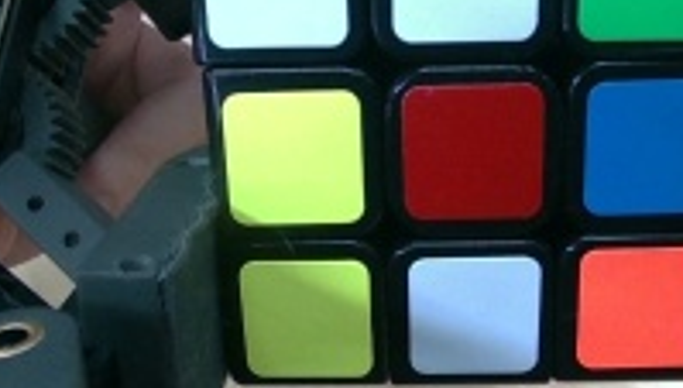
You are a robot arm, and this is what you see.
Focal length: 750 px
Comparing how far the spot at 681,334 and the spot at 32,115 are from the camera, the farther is the spot at 32,115.
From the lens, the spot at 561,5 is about 7.6 cm away.
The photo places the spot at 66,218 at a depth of 13.5 cm.
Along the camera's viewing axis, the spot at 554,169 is 8.1 cm out.
